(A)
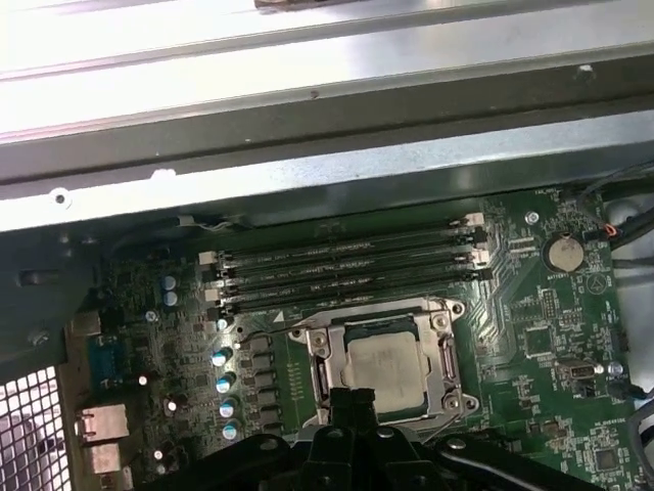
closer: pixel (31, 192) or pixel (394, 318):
pixel (31, 192)
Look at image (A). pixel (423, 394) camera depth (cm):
23
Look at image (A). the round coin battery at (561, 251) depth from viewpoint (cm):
23
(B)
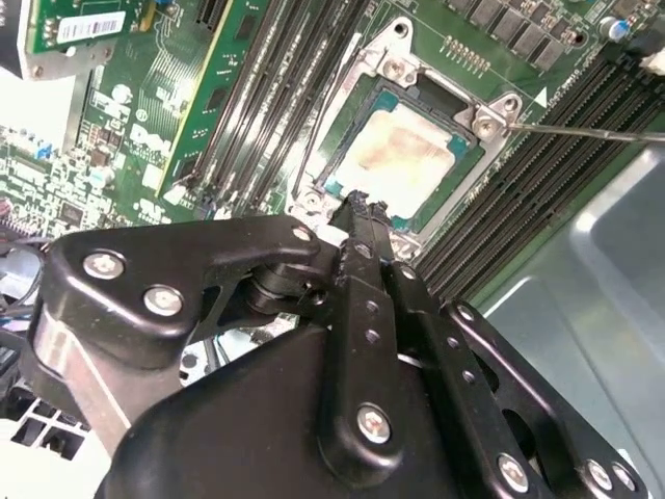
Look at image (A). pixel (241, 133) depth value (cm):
9
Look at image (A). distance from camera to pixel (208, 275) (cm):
22
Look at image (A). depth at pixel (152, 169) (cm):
9
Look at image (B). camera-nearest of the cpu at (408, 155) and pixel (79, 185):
cpu at (408, 155)
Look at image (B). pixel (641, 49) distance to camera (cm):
14
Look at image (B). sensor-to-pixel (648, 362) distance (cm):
14
